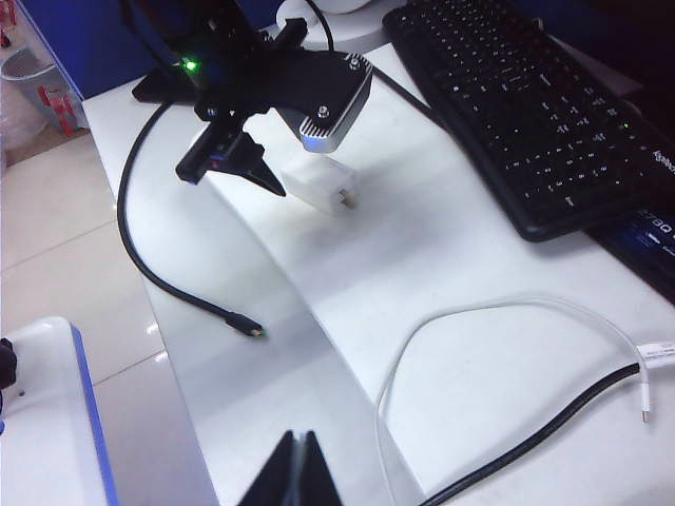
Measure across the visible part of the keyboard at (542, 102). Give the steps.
True size ≈ 15.4 cm
Opposite edges: (467, 155), (588, 71)
Size in pixels = √((588 − 467)² + (155 − 71)²) = 147 px
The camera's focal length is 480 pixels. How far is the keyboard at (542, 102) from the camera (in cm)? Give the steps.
Depth = focal length × true size ÷ size in pixels = 480 × 15.4 ÷ 147 = 50.3 cm
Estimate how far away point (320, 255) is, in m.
0.454
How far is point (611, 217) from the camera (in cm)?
39.2
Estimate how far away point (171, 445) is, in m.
1.223
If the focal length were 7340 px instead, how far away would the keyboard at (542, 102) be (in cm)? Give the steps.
Depth = focal length × true size ÷ size in pixels = 7340 × 15.4 ÷ 147 = 769.0 cm
